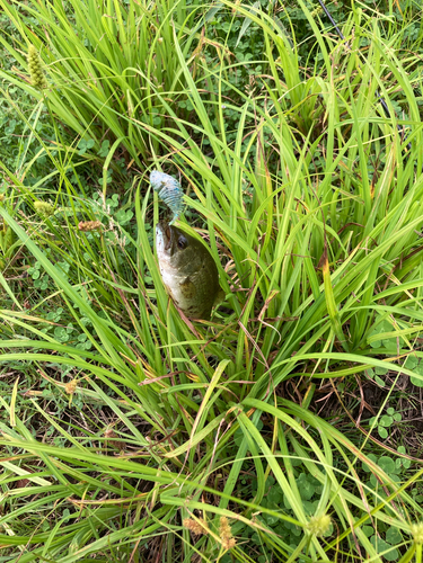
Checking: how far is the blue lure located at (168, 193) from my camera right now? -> about 53.9 centimeters
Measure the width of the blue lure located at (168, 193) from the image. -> about 2.4 centimeters
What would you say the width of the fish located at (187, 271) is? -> about 6.5 centimeters
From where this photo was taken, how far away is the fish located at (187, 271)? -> about 59.3 centimeters
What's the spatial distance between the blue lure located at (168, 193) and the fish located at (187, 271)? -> about 10.0 centimeters
